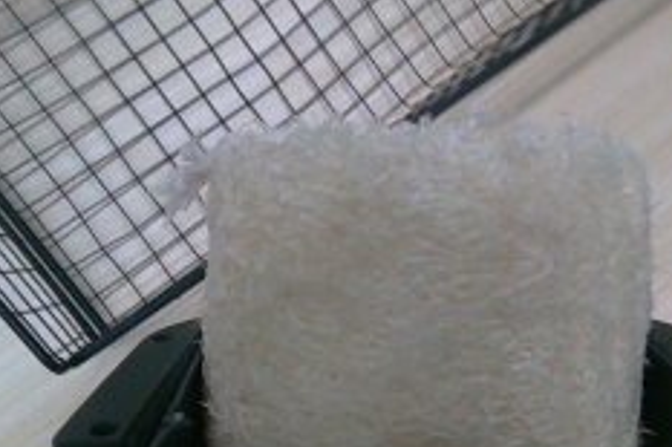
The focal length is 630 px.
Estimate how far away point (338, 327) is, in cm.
7.2
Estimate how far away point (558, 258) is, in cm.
7.0
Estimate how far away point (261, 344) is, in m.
0.074
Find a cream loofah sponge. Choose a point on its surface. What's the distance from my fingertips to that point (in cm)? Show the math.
Where the fingertips would meet: pixel (411, 362), depth: about 11.4 cm
Cream loofah sponge: pixel (428, 286), depth: about 7.0 cm
Ahead = object depth - fingertip depth = 7.0 - 11.4 = -4.4 cm
Right of the fingertips: about -0.2 cm
Down from the fingertips: about -1.1 cm
Straight-line distance = sqrt(ahead^2 + right^2 + down^2) = sqrt((-4.4)^2 + (-0.2)^2 + (-1.1)^2) = 4.5 cm
